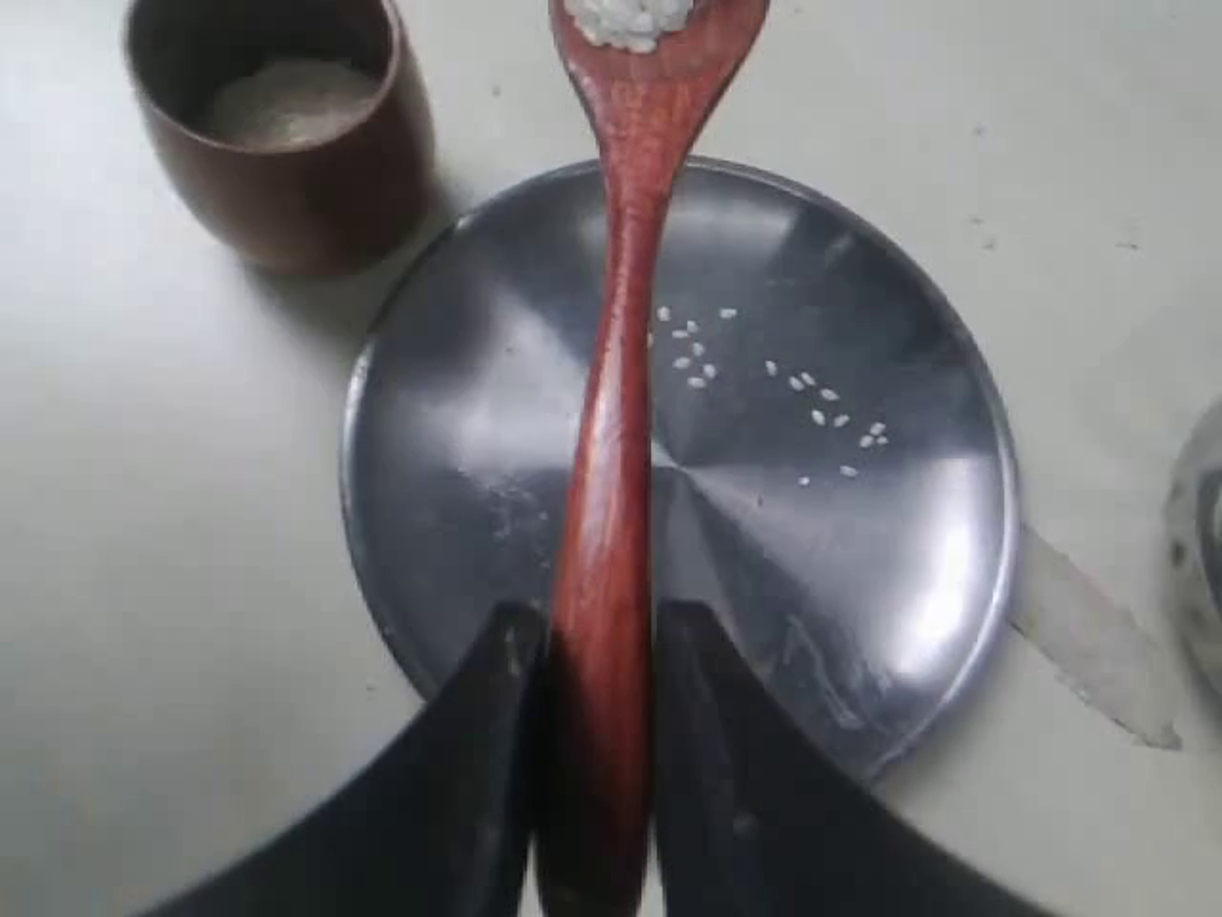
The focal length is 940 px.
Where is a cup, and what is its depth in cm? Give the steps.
Pixel: (325, 205)
Edges: (151, 137), (432, 137)
Span in the image = 432 - 151 = 281 px
True span ~ 7.0 cm
Depth = focal length * true span / span in the image = 940 * 7.0 / 281 = 23.4 cm
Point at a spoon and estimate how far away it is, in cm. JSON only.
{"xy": [652, 104], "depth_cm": 13.8}
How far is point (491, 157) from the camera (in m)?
0.32
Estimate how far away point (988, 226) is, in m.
0.33
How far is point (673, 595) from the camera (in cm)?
28.1
